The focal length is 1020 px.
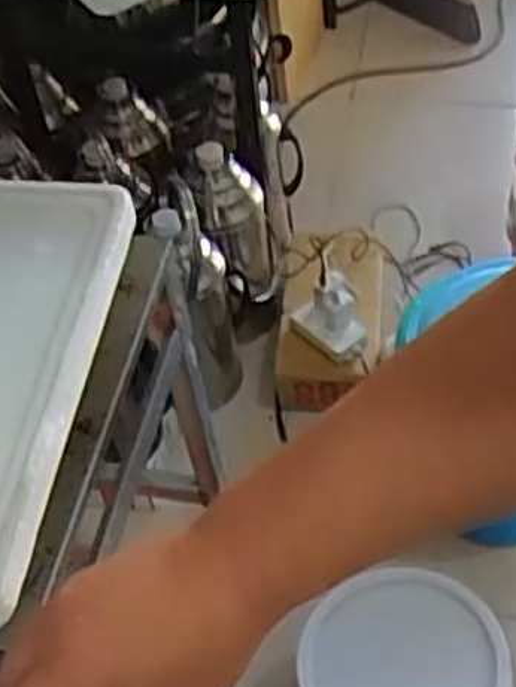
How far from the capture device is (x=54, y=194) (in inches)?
35.26

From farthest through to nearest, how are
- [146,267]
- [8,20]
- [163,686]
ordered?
[8,20] > [146,267] > [163,686]

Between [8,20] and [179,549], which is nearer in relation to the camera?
[179,549]

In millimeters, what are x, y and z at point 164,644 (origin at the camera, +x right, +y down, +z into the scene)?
(-37, 121, 404)

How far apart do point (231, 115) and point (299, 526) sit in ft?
3.995

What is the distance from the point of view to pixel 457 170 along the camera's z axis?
1900 mm

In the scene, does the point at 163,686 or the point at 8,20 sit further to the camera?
the point at 8,20

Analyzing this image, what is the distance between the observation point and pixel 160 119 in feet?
5.344

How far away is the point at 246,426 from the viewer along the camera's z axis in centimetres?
173.2

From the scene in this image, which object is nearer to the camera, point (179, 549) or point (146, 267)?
point (179, 549)

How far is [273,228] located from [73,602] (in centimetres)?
137.6

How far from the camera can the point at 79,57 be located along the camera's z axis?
1.494 m

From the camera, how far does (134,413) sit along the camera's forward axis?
1270 mm

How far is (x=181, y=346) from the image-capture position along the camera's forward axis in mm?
1101

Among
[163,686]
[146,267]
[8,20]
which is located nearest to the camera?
[163,686]

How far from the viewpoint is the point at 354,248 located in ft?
5.440

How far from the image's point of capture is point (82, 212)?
88.5 cm

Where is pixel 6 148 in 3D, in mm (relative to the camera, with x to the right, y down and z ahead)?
(-354, -274, 1470)

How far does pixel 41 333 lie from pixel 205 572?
0.548 metres

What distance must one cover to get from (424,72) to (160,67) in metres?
0.633

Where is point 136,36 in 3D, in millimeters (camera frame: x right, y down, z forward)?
(-164, -415, 1422)

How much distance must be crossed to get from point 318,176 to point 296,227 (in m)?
0.097

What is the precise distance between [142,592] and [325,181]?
1.412m
